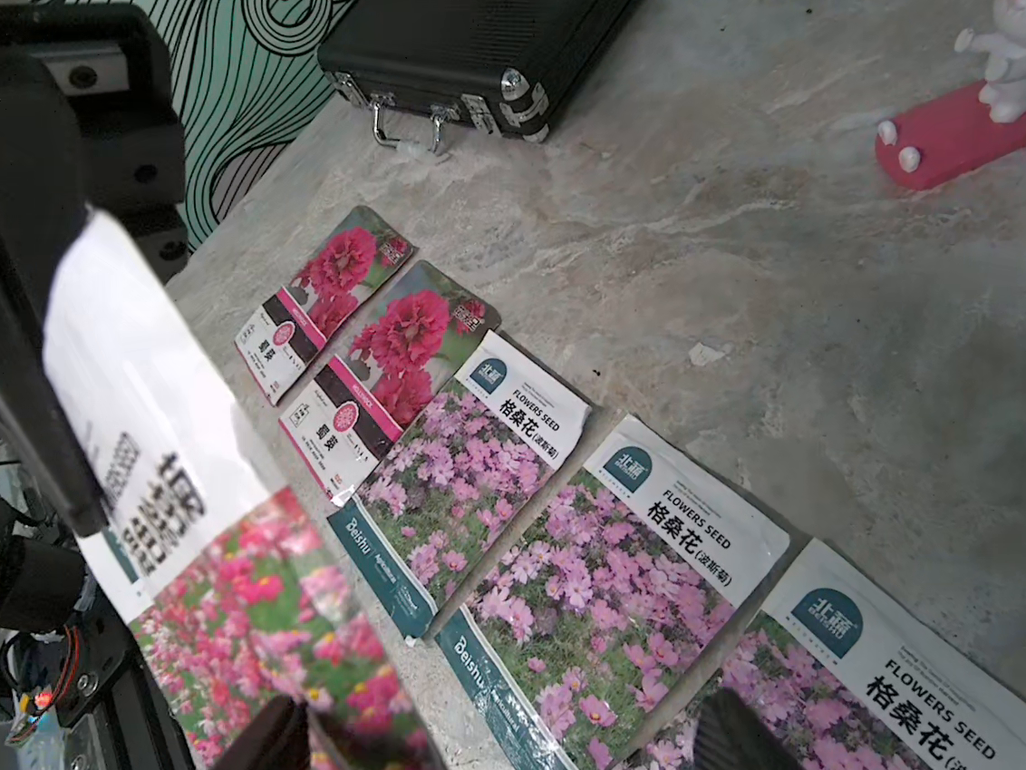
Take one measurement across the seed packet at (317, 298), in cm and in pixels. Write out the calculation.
Real size ≈ 17.3 cm
Edges: (252, 372), (386, 223)
Size in the image = √((386 − 252)² + (372 − 223)²) = 200 px
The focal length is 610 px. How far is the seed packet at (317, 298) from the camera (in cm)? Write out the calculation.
Distance from the camera = focal length × real size ÷ size in the image = 610 × 17.3 ÷ 200 = 52.8 cm
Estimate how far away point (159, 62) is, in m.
0.161
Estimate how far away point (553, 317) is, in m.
0.430
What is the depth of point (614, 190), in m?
0.459
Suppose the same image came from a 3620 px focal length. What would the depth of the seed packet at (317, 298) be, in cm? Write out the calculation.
Distance from the camera = focal length × real size ÷ size in the image = 3620 × 17.3 ÷ 200 = 313.1 cm
